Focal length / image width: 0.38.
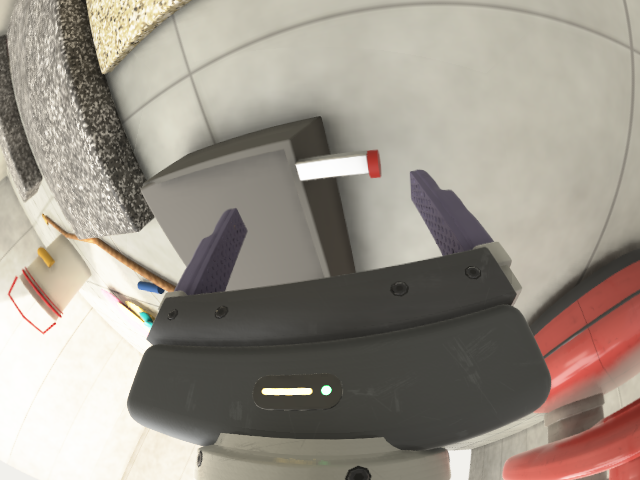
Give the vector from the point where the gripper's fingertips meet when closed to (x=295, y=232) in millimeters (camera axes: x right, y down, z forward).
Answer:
(-35, 14, 180)

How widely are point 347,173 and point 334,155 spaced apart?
0.016 meters

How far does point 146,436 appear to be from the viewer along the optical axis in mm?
2081

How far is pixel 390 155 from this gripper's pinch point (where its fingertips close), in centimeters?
15.5

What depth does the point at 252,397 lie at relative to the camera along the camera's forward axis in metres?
0.044

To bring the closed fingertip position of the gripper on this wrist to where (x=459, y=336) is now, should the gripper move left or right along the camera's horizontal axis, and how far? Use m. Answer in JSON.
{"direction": "right", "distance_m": 0.028}

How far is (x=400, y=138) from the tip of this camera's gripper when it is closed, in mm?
157

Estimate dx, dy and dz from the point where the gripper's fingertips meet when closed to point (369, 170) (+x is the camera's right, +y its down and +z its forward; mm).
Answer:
(31, -22, 6)

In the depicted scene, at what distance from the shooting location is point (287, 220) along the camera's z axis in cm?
31.8

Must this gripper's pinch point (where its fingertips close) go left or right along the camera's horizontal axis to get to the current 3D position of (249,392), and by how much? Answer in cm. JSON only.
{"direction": "left", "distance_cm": 1.7}

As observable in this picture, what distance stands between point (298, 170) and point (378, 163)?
0.061 metres

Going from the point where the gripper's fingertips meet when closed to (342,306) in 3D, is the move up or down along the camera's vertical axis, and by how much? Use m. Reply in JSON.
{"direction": "down", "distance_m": 0.040}

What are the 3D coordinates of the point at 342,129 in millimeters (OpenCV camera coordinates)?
(25, -125, 258)

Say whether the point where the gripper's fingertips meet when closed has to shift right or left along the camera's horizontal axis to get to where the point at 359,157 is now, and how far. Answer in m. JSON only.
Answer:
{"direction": "right", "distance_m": 0.026}

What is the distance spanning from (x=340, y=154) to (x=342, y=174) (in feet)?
0.049

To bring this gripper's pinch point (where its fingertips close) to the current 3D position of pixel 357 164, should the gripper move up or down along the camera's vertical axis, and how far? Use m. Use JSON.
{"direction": "up", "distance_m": 0.029}

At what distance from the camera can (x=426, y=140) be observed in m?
0.239

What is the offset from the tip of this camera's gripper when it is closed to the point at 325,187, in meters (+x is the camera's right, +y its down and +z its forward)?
(0.004, -0.032, 0.107)

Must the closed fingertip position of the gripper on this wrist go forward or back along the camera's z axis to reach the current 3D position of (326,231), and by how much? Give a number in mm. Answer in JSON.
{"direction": "forward", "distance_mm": 105}

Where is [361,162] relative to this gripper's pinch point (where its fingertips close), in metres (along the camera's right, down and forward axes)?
(0.027, -0.031, 0.014)
